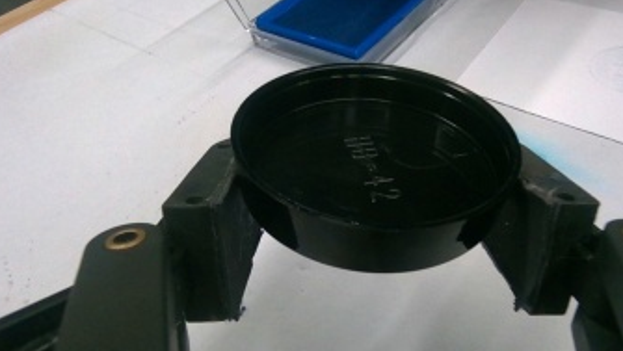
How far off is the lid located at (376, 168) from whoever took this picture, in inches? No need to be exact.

3 inches

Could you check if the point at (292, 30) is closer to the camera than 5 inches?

no

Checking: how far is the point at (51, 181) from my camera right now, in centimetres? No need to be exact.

22 centimetres

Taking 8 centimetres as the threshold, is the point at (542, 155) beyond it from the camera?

yes

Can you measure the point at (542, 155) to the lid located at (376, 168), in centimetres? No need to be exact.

13 centimetres

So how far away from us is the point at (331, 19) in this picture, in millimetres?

253 millimetres

